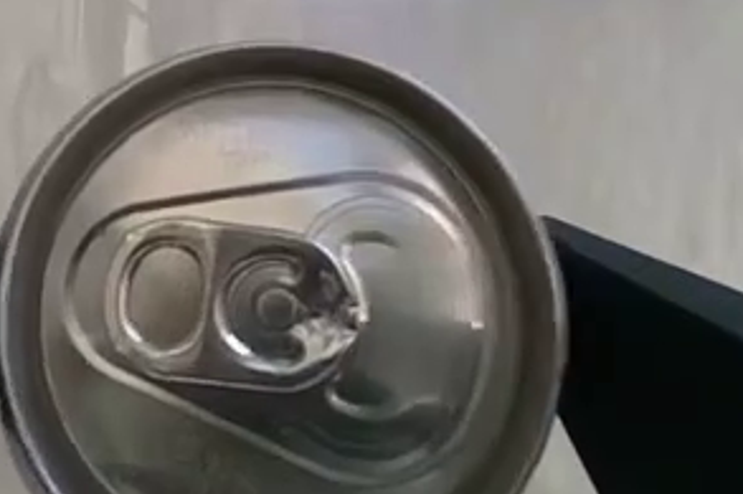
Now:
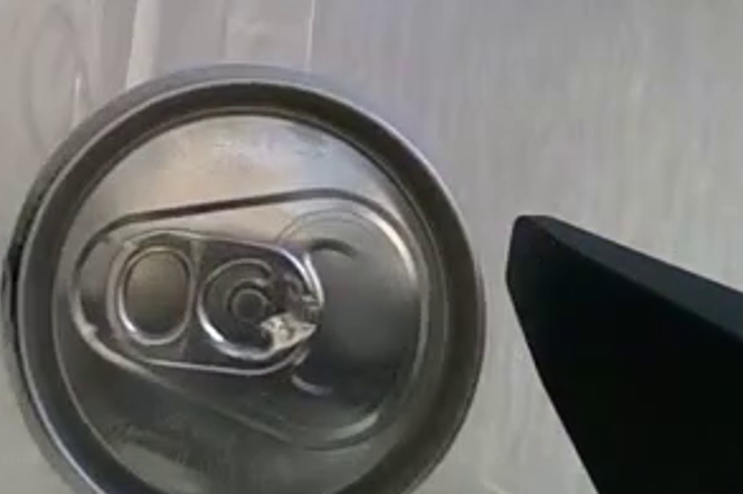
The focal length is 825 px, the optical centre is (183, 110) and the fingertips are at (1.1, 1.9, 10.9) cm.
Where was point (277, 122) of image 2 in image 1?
[299, 97]
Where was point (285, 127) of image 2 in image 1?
[308, 103]
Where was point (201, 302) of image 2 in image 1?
[219, 306]
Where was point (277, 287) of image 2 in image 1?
[310, 286]
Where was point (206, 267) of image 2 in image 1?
[224, 263]
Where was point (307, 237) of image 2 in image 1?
[342, 227]
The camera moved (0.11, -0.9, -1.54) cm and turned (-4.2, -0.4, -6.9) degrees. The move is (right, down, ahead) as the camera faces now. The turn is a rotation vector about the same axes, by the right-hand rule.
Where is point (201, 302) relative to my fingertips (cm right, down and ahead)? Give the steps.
Match in image 1: (219, 306)
Lens distortion: small
Without the rotation = (219, 306) rotated by (4.2, 0.4, 6.9) degrees = (204, 246)
Disparity in y = 246 - 302 = -56 px
Pixels from centre = 246 - 110 = 136 px
Depth = (focal length · move down - pixels from centre · move ahead) / disparity = (825 · (-0.9) - 136 · (-1.54)) / (-56) = (-742.5 - (-209.44)) / (-56) = -533.06 / (-56) = 9.5 cm
Right of the camera = (x - centre x) · depth / focal length = (201 - 183) · 9.5 / 825 = 0.2 cm
Down from the camera = (y - centre y) · depth / focal length = (302 - 110) · 9.5 / 825 = 2.2 cm
Offset = (right, down, depth) - fingertips = (0.2, 2.2, 9.5) - (1.1, 1.9, 10.9) = (-0.9, 0.3, -1.4) cm
Between the fingers? yes
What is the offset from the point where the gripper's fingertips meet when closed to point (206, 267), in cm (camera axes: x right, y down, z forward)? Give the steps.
Match in image 1: (224, 263)
Lens distortion: small
Without the rotation = (224, 263) rotated by (4.2, 0.4, 6.9) degrees = (214, 205)
Disparity in y = 205 - 267 = -62 px
Pixels from centre = 205 - 110 = 95 px
Depth = (focal length · move down - pixels from centre · move ahead) / disparity = (825 · (-0.9) - 95 · (-1.54)) / (-62) = (-742.5 - (-146.3)) / (-62) = -596.2 / (-62) = 9.6 cm
Right of the camera = (x - centre x) · depth / focal length = (206 - 183) · 9.6 / 825 = 0.3 cm
Down from the camera = (y - centre y) · depth / focal length = (267 - 110) · 9.6 / 825 = 1.8 cm
Offset = (right, down, depth) - fingertips = (0.3, 1.8, 9.6) - (1.1, 1.9, 10.9) = (-0.8, -0.1, -1.3) cm
Between the fingers? yes
